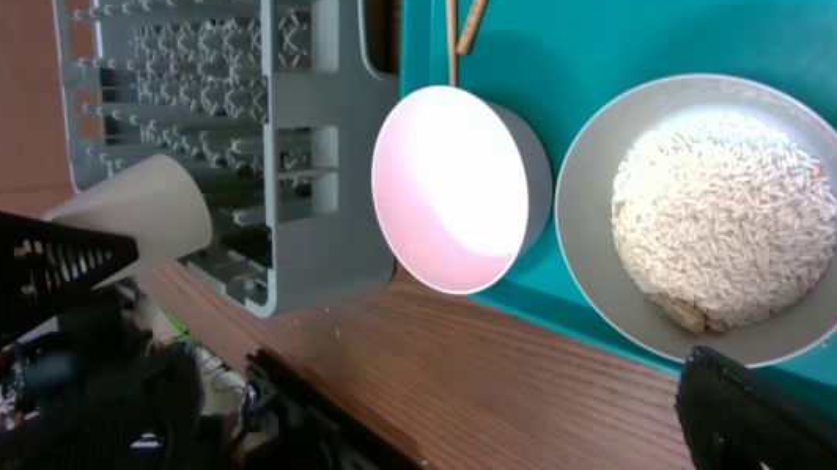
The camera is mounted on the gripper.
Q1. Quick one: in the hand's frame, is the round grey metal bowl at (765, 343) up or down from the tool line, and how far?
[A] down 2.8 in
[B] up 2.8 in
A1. A

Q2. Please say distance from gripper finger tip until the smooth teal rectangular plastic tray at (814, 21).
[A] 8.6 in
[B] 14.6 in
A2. A

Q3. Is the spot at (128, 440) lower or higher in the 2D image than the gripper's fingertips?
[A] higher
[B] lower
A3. B

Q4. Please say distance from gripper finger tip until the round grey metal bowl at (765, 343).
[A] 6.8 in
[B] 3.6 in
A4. A

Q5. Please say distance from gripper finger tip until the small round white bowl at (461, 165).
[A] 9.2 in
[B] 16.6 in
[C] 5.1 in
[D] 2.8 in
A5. A

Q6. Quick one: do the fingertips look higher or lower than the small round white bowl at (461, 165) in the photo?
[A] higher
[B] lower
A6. B

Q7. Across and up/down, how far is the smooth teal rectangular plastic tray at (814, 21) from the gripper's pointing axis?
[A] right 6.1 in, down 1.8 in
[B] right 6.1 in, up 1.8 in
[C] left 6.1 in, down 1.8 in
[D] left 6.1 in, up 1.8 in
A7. B

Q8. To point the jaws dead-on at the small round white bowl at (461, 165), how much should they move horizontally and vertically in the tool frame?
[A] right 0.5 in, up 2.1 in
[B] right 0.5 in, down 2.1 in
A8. B

